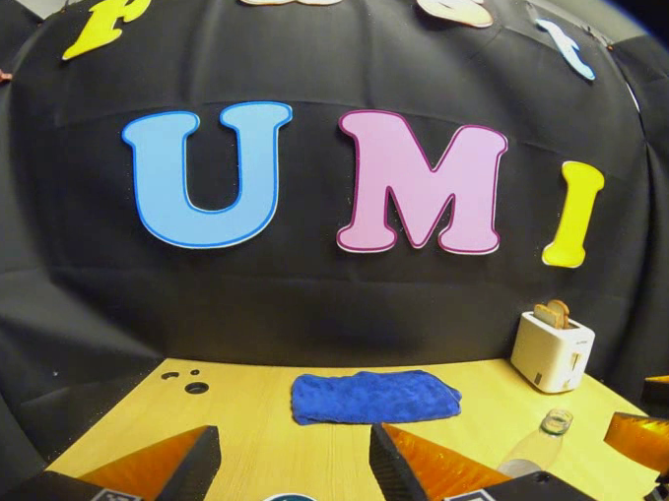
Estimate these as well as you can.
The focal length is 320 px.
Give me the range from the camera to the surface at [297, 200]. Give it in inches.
around 23.0 in
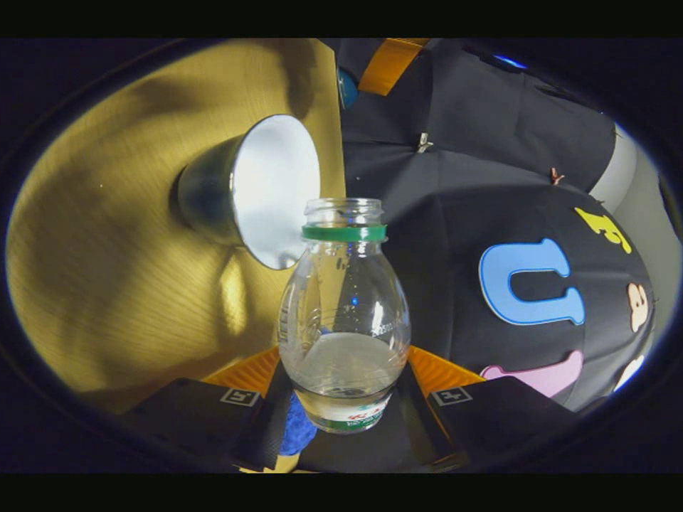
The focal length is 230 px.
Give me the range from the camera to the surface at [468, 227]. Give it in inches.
around 19.1 in
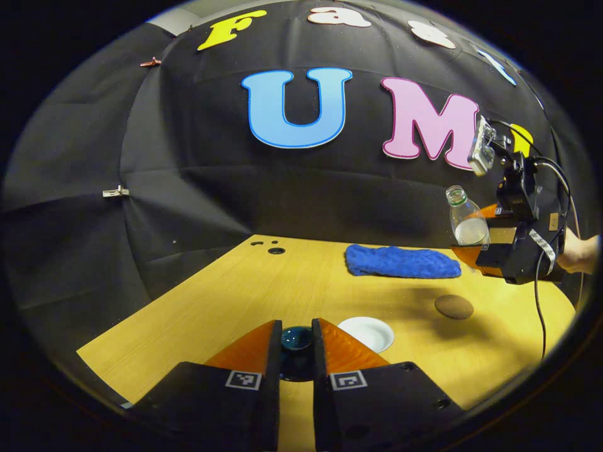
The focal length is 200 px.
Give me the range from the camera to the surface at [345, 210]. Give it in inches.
around 24.3 in
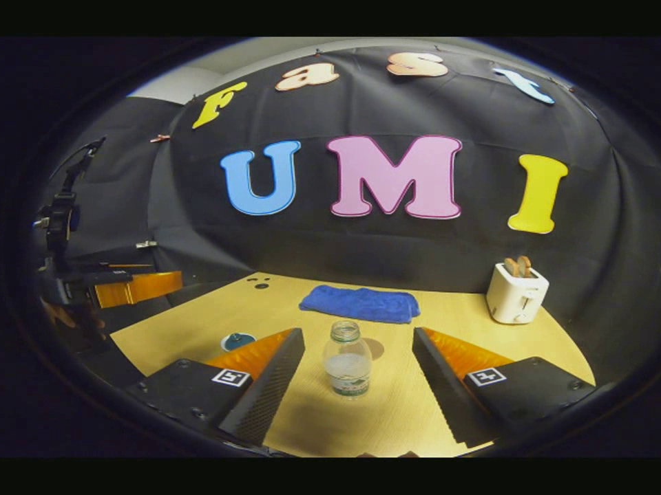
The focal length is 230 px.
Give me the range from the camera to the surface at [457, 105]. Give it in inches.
around 16.0 in
